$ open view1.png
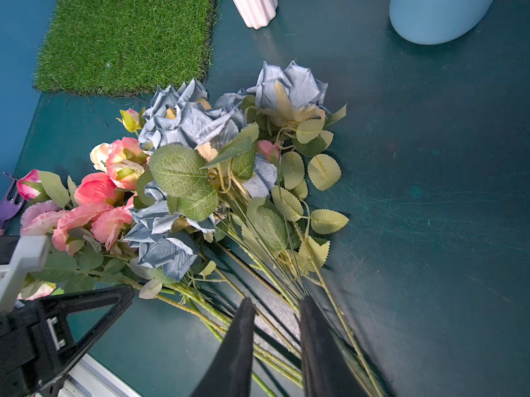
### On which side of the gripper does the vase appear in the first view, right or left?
right

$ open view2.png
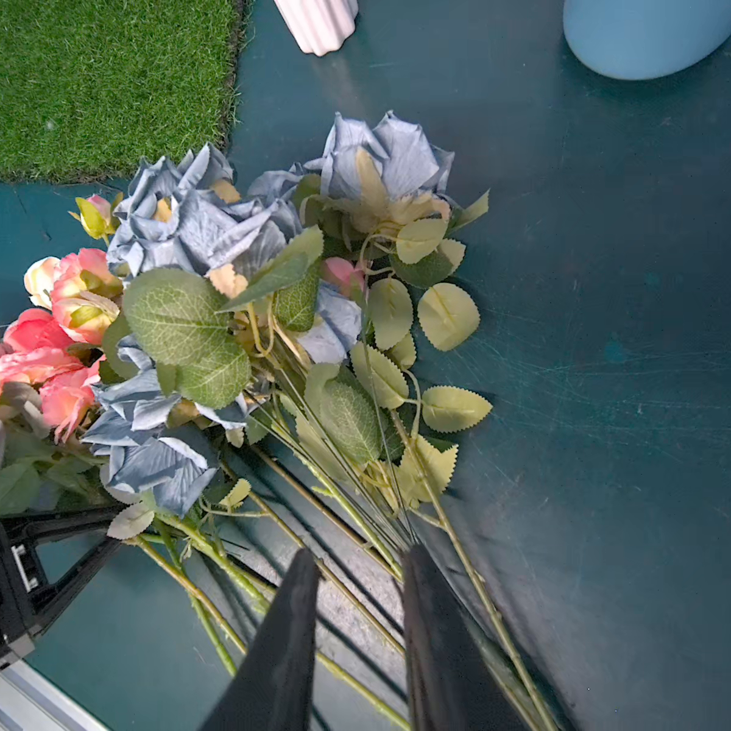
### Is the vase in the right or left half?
right

